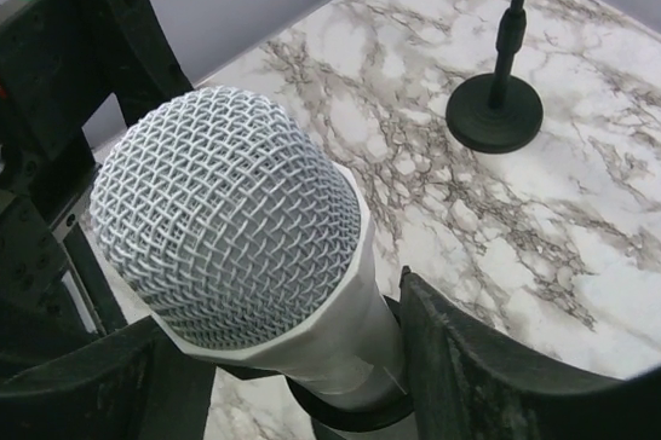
### Can I get the width of the microphone? [mm] Digits only.
50

### Work out how far the microphone is from the camera's viewpoint. [mm] Digits only.
83

